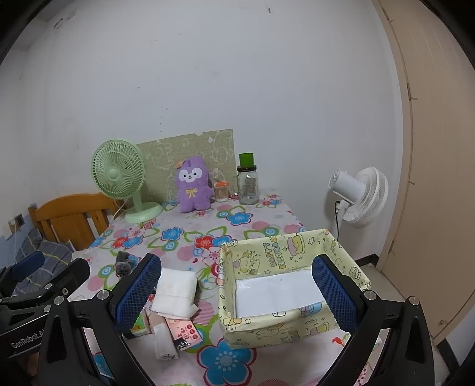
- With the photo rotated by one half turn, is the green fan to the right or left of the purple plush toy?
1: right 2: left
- 1: right
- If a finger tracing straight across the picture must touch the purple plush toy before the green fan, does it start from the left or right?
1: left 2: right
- 2: right
